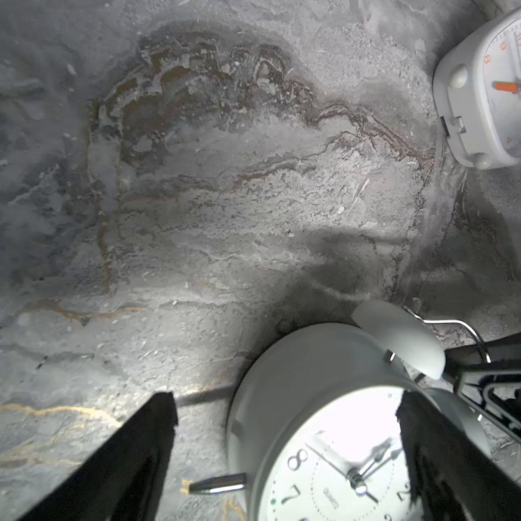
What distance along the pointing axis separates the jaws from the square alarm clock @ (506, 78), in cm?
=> ~16.8 centimetres.
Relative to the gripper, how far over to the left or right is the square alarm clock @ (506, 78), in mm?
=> Right 151 millimetres.
